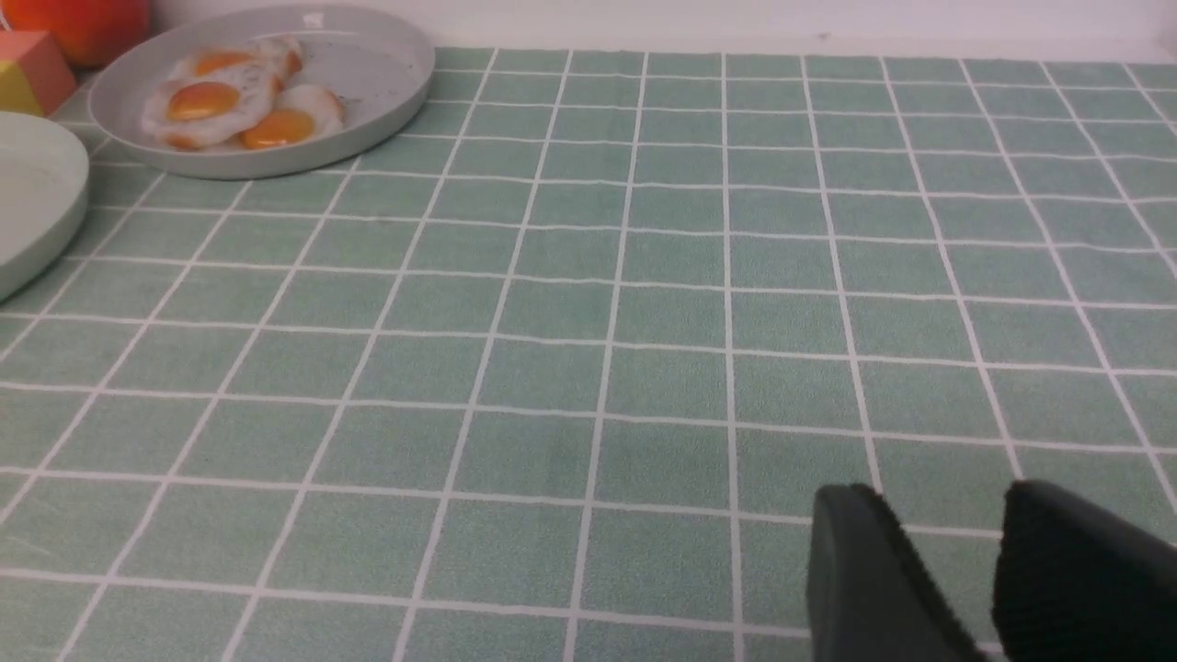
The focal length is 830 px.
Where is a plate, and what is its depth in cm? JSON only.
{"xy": [365, 51], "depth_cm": 52.8}
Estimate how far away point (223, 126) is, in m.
0.44
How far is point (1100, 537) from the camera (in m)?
0.09
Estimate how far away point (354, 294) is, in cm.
36.0
